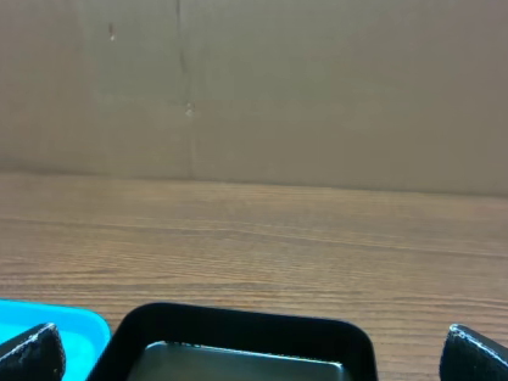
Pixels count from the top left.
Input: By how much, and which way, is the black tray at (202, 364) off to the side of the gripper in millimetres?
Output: It's 38 millimeters to the left.
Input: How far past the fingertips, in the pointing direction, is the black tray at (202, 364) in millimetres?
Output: 157 millimeters forward.
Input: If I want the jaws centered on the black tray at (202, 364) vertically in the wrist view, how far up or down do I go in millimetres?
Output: That's 175 millimeters down, gripper frame.
